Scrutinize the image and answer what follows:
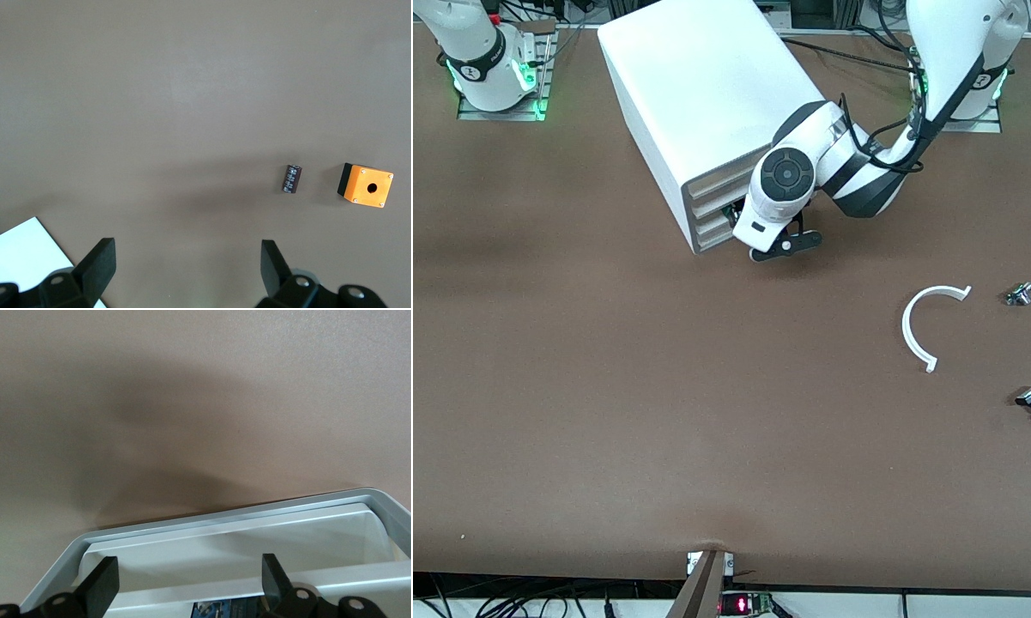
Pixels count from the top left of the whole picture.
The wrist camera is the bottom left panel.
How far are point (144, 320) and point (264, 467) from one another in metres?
0.142

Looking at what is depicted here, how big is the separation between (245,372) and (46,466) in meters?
0.194

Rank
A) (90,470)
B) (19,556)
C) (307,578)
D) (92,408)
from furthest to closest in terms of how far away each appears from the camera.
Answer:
(19,556) > (90,470) > (92,408) > (307,578)

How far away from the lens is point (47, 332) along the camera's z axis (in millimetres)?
176

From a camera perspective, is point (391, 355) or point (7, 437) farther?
point (7, 437)

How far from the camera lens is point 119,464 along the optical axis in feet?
0.719

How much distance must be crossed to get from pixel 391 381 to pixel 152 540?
22.4 centimetres

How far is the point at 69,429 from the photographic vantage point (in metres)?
0.208

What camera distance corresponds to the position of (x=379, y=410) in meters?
0.182

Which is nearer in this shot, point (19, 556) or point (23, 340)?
point (23, 340)

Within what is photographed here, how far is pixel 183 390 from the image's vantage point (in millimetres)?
187

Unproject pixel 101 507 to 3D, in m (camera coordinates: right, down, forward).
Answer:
(-0.104, 0.040, 0.242)

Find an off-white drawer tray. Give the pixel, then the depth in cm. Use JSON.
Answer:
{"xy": [256, 530], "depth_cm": 20.6}

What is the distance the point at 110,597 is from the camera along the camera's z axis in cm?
13.8

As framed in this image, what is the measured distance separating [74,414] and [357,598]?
21.9 cm

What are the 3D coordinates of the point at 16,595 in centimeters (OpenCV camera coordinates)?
(-24.3, 16.4, 31.5)

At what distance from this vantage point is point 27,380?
0.631ft

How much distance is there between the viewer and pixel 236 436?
0.655 ft
